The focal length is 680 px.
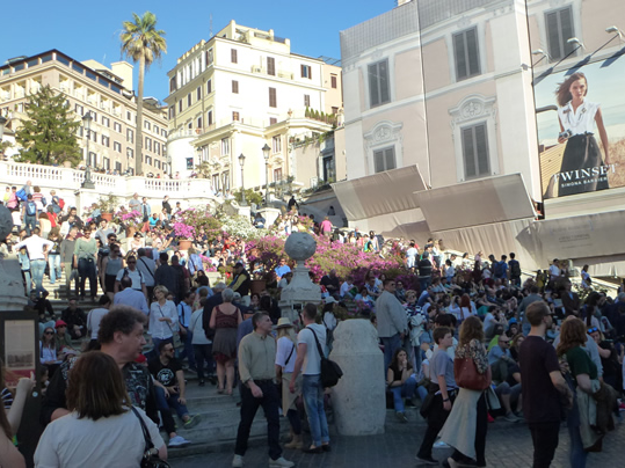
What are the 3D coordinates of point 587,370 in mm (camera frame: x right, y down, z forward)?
(2442, 1210, 6028)

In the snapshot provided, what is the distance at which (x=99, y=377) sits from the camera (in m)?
3.11

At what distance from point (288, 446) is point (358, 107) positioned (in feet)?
93.5

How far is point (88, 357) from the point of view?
3.18 meters

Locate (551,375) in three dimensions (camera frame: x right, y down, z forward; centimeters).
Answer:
(199, 119, 567)

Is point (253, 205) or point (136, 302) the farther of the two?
point (253, 205)

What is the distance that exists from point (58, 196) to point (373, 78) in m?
16.8

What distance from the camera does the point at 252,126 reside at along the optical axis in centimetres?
5835

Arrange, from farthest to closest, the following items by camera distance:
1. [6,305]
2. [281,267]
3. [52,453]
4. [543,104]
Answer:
1. [543,104]
2. [281,267]
3. [6,305]
4. [52,453]

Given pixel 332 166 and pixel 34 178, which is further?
pixel 332 166

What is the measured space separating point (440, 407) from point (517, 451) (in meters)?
1.57

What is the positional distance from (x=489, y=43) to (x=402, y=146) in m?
6.39

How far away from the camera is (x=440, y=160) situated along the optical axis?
1253 inches

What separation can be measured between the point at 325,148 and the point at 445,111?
17.9 metres

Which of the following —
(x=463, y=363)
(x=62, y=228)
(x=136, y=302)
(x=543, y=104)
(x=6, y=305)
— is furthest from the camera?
(x=543, y=104)

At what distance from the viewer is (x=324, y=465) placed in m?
7.92

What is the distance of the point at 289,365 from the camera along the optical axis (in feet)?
28.8

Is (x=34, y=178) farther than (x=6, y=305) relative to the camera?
Yes

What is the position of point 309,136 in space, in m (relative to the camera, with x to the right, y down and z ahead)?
(-0.27, -7.54, 52.35)

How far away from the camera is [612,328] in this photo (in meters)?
15.5

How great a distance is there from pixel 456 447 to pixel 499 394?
13.9ft

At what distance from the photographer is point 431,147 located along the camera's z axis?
32145mm

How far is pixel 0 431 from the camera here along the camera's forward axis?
10.8 feet
